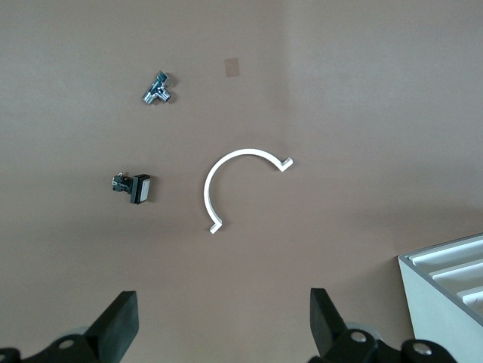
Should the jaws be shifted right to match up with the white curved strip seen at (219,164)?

nope

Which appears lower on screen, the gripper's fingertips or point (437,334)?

point (437,334)

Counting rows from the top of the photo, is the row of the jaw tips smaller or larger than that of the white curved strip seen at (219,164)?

larger

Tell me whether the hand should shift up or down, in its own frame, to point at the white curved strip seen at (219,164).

up

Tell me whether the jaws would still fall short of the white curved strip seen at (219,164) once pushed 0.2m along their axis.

yep

